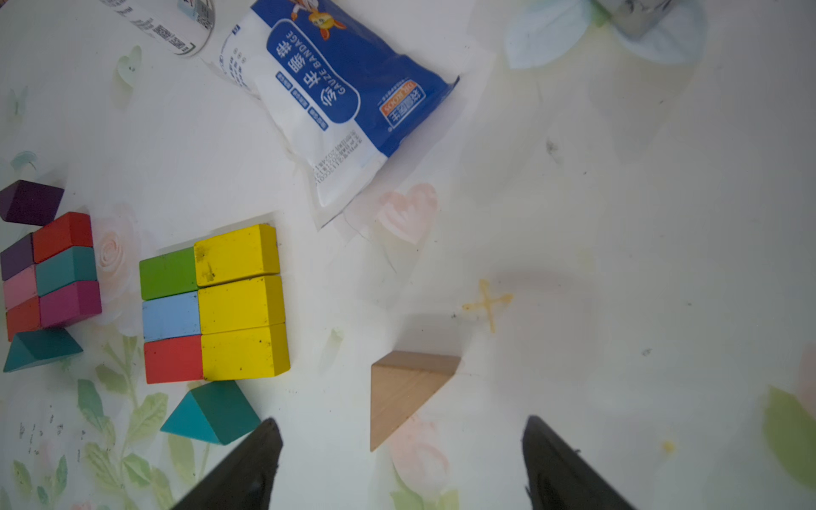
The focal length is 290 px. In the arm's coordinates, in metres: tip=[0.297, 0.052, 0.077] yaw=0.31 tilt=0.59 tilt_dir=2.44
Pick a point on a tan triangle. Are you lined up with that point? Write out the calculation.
Tan triangle: at (406, 389)
Spot straight below the gripper: (431, 385)
Error right in the picture ≈ -0.012 m
Error up in the picture ≈ -0.004 m
Picture right, in the arm's axes = (cos(yaw), sin(yaw)) = (cos(0.31), sin(0.31)) = (0.952, 0.305)
Picture up, in the arm's axes = (-sin(yaw), cos(yaw)) = (-0.305, 0.952)
Move = error right · picture right + error up · picture up = -0.012 · (0.952, 0.305) + (-0.004) · (-0.305, 0.952) = (-0.010, -0.007) m
Target = tip + move = (0.297, 0.052) + (-0.010, -0.007) = (0.287, 0.045) m
Length of the move = √((-0.010)² + (-0.007)²) = 0.012 m
Lined up (within 0.02 m)? 0.012 < 0.02, so yes
